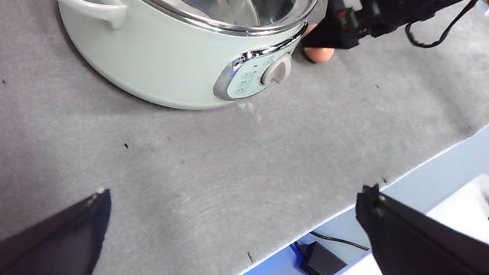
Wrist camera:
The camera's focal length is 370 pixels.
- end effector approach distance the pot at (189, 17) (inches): 6.9
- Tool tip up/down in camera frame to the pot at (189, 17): up
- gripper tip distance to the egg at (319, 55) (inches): 16.8
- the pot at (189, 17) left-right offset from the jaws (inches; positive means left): 1.4
